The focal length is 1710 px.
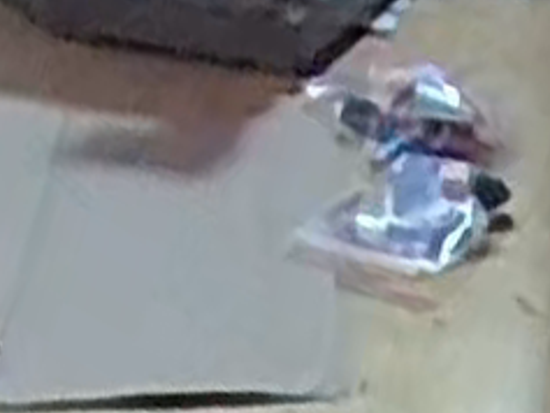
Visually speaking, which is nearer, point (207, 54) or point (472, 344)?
point (472, 344)

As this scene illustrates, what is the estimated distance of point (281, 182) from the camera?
64.9 centimetres

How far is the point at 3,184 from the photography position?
65.2cm

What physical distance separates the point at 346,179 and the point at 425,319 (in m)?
0.10

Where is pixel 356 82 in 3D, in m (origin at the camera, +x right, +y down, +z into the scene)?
(0.034, -0.052, 0.721)

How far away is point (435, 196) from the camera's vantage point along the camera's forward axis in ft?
2.00

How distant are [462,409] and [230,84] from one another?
0.860 ft

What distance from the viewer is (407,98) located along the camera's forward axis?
69.7 cm

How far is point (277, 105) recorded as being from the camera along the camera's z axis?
72.2 cm

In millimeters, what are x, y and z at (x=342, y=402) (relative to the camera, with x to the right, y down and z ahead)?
(21, 60, 527)

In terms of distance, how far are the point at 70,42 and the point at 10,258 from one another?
196mm

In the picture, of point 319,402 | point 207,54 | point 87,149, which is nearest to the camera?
point 319,402

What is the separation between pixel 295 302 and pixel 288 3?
7.94 inches

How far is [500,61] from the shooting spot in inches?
29.77

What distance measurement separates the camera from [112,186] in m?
0.65

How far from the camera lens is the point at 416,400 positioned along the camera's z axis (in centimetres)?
52.8

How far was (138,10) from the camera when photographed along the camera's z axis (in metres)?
0.78

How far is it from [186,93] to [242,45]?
0.04 m

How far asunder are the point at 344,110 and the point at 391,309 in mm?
146

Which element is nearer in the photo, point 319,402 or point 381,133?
point 319,402

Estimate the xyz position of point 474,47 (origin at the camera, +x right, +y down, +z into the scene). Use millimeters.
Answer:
(90, -72, 770)

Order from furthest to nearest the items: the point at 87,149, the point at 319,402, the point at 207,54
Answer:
the point at 207,54 > the point at 87,149 > the point at 319,402

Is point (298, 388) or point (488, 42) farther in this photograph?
point (488, 42)
